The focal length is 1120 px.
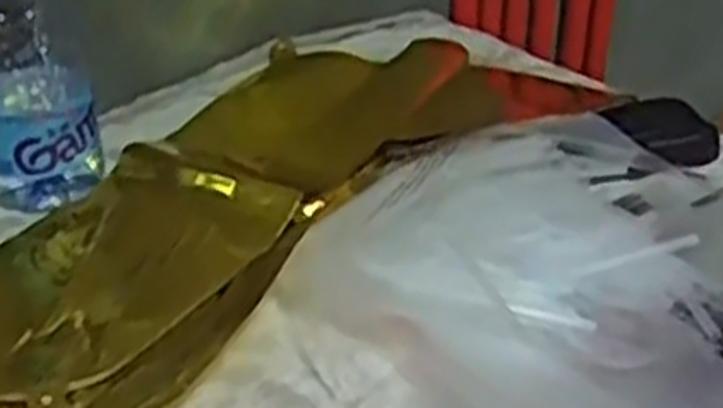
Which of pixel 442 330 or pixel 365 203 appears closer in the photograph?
pixel 442 330

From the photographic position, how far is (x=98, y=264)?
2.029ft

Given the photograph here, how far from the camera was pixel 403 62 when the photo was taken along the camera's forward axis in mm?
755

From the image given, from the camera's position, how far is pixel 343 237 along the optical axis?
0.525 metres

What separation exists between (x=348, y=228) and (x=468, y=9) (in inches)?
15.90

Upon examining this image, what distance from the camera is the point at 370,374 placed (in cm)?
50.5

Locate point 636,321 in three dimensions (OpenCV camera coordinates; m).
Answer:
(0.123, 0.052, 0.499)

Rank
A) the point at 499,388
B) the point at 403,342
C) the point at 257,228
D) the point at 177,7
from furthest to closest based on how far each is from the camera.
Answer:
the point at 177,7 → the point at 257,228 → the point at 403,342 → the point at 499,388

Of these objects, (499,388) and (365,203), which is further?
(365,203)

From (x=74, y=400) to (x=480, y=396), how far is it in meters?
0.173

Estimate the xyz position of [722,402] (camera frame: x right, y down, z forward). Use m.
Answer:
(0.147, 0.080, 0.455)

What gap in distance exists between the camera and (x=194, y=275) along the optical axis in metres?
0.599

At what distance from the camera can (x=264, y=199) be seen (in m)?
0.599

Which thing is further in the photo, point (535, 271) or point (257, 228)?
point (257, 228)

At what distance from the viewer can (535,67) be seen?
740 mm

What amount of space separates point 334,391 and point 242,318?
71 mm

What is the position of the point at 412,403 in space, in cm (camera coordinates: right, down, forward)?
(2.2, 8.5, 48.3)

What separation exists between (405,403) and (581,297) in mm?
95

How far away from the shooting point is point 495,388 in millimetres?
459

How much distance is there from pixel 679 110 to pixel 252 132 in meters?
0.258

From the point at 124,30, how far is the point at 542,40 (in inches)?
15.97

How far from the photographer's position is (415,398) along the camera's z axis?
48.4 centimetres

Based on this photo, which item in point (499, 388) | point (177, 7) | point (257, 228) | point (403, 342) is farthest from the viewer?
point (177, 7)
